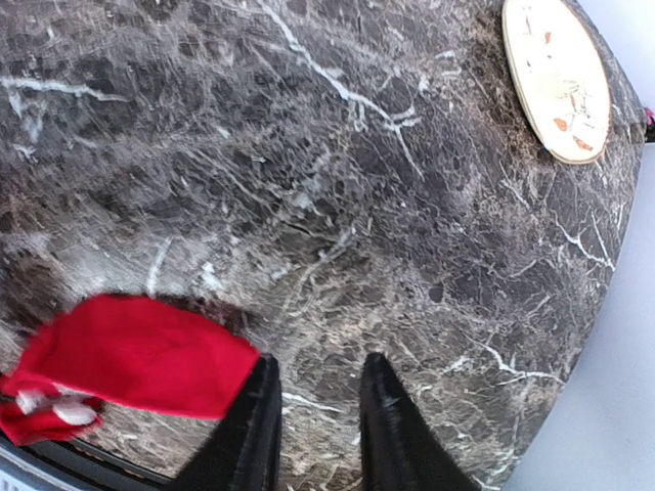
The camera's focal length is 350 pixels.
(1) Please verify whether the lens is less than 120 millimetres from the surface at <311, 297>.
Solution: No.
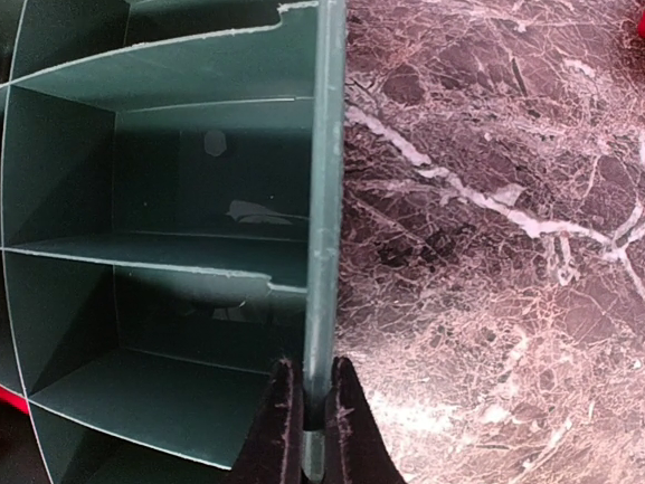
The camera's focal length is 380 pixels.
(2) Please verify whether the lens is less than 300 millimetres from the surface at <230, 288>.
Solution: Yes.
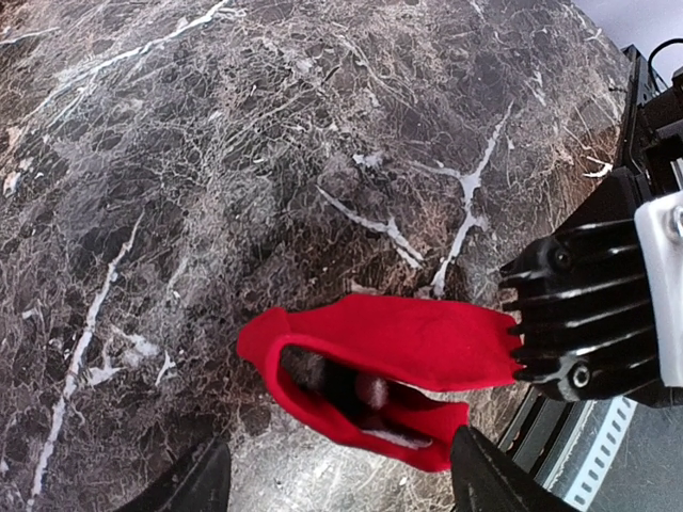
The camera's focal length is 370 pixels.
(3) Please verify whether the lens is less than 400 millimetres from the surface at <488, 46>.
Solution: Yes.
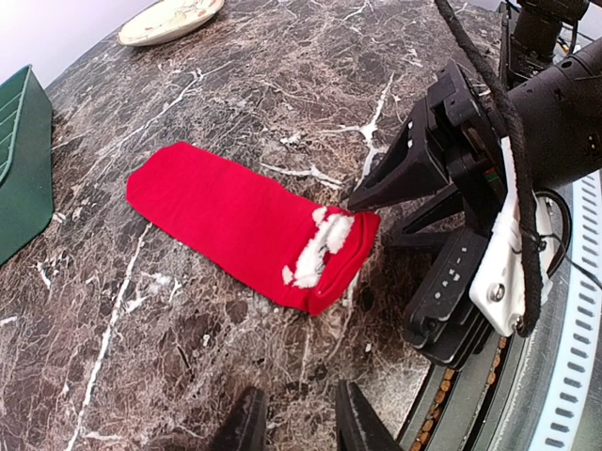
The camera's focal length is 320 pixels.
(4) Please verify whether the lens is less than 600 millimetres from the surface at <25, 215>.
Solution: Yes.
